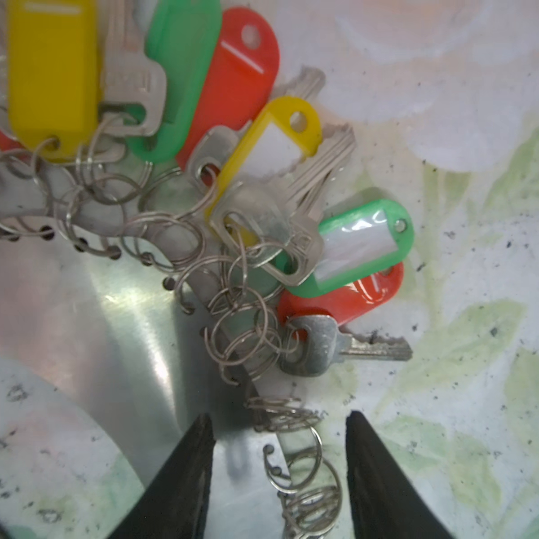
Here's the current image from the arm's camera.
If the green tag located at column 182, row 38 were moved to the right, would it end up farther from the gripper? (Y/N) N.
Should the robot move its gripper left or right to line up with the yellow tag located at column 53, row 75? left
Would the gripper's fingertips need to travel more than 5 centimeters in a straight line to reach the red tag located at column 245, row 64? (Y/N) Y.
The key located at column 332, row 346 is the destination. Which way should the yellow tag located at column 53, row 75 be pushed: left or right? right
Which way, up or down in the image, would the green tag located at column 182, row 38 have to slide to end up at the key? down
